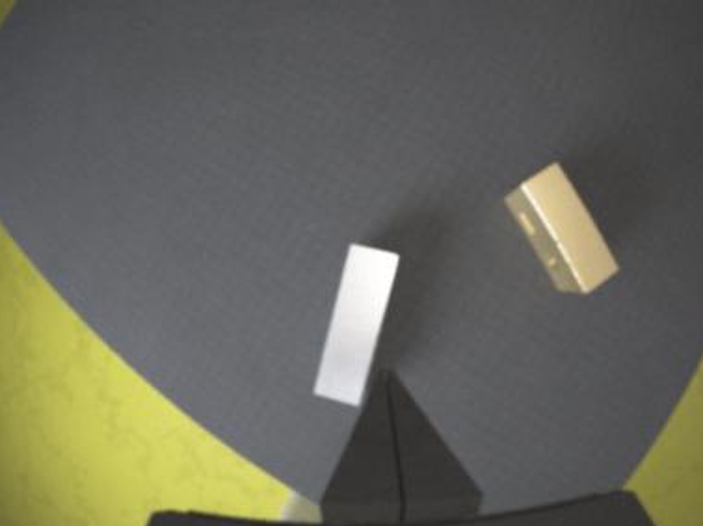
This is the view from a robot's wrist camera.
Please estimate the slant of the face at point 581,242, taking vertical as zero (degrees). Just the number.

90

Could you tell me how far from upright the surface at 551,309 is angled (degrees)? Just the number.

90

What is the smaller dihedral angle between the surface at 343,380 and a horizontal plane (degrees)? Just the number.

0

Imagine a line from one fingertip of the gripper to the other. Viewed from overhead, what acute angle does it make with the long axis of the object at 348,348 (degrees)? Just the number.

75

